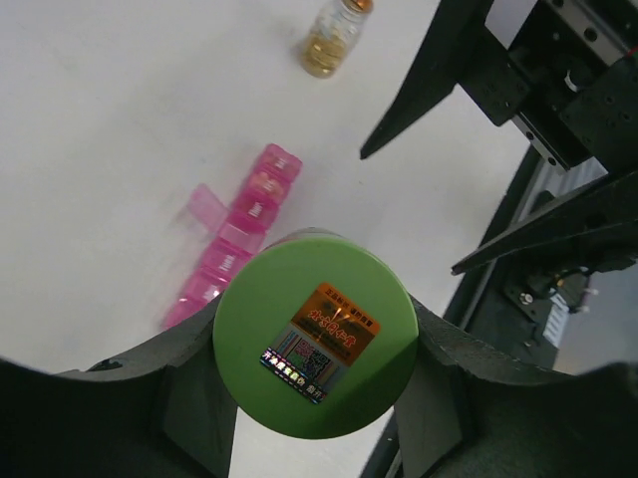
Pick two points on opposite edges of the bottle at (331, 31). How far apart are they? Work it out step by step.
Physical size ≈ 4.9 cm
Endpoints: (314, 23), (355, 44)
Size in pixels = √((355 - 314)² + (44 - 23)²) = 46 px
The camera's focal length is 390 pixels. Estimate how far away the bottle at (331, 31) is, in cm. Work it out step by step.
Distance from the camera = focal length × physical size / size in pixels = 390 × 4.9 / 46 = 41.5 cm
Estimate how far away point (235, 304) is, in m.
0.094
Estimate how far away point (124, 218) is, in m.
0.327
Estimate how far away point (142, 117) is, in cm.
35.6
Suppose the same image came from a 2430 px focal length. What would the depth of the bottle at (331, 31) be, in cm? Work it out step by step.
Distance from the camera = focal length × physical size / size in pixels = 2430 × 4.9 / 46 = 258.8 cm
